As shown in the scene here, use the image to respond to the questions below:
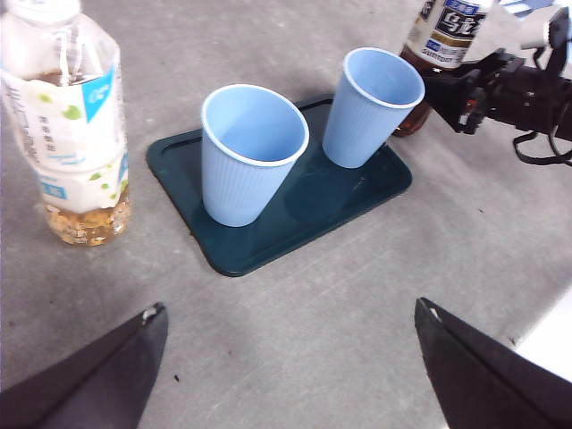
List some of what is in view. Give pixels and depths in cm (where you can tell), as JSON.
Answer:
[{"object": "tray", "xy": [269, 242], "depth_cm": 38.2}, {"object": "cups", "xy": [251, 152]}]

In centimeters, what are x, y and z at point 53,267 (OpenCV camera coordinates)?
(-18.7, 4.1, 31.8)

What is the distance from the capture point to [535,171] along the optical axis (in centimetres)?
58.0

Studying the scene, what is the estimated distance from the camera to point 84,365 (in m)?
0.086

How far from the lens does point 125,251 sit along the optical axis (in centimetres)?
34.2

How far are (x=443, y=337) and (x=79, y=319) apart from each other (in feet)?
0.941

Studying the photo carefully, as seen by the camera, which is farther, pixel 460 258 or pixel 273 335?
pixel 460 258

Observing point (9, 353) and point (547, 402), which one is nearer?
point (547, 402)

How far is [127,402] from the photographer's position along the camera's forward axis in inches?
3.86

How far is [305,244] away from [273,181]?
0.329 feet

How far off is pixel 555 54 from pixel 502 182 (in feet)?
0.663

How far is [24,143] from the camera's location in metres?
0.239

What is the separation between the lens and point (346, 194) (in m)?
0.445

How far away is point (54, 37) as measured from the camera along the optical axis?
0.660 feet

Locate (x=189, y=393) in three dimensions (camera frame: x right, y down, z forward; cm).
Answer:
(-7.6, 13.1, 30.0)

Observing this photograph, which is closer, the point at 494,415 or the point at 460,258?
the point at 494,415

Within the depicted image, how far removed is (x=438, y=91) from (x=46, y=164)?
0.390 m

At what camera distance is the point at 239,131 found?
1.168 feet
